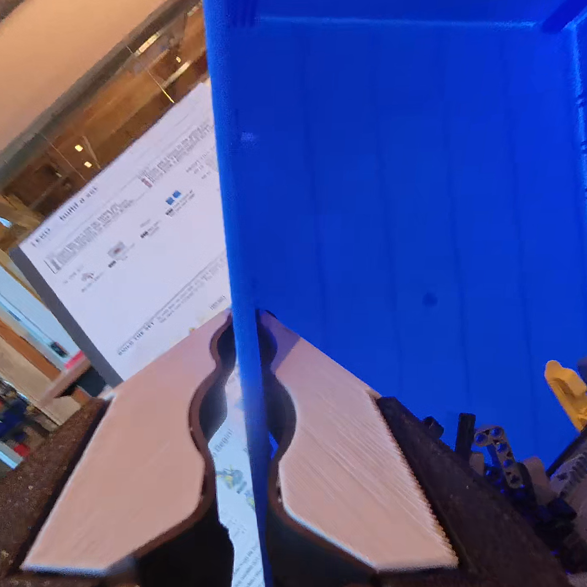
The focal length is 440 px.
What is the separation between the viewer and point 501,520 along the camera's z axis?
69mm

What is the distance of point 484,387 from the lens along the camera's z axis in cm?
22.1

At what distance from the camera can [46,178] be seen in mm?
4464

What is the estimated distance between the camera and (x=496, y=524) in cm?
6.9

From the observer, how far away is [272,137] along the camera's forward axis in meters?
0.21

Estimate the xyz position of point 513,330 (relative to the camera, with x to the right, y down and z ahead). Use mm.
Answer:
(106, 20, 228)

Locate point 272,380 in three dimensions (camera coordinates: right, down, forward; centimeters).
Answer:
(-0.5, 2.1, 10.3)

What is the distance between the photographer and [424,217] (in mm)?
222

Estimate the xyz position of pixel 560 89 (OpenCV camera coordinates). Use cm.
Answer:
(12.8, -9.6, 24.7)

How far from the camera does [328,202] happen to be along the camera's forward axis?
0.21m

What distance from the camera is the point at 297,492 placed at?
71 millimetres

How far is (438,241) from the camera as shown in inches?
8.78
